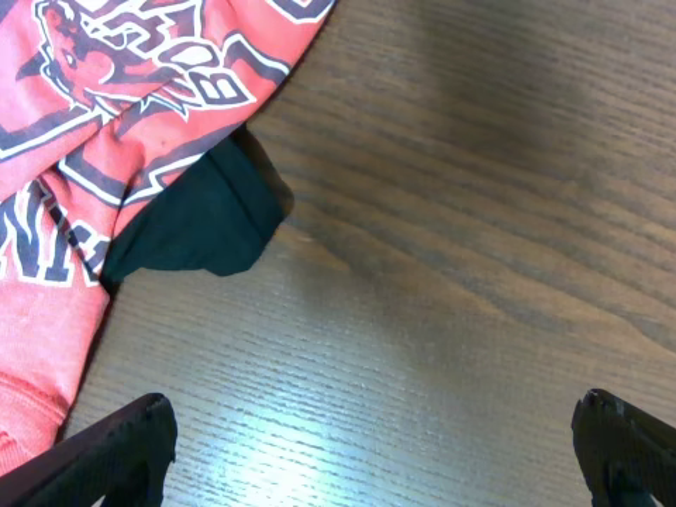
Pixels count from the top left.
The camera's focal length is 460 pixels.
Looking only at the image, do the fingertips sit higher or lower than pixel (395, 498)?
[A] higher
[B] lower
[A] higher
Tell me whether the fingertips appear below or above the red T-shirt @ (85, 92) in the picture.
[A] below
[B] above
[A] below
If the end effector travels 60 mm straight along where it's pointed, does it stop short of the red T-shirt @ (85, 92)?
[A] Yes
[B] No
[A] Yes
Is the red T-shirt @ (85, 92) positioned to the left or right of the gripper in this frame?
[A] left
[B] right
[A] left
